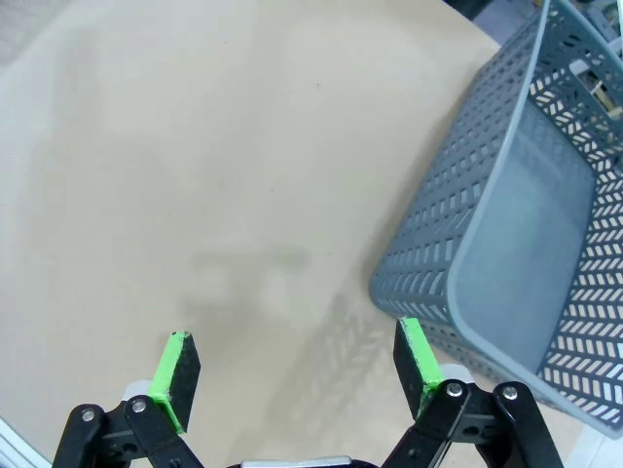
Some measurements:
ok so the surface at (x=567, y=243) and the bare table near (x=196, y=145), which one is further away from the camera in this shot surface at (x=567, y=243)
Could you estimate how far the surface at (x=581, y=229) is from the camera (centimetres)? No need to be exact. 32
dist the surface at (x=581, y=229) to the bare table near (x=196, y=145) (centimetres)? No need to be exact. 40
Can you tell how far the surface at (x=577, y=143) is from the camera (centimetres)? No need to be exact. 32
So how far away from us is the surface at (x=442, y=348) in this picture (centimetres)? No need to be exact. 25
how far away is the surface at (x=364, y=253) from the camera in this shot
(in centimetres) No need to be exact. 27
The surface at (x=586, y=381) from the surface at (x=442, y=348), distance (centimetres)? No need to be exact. 14
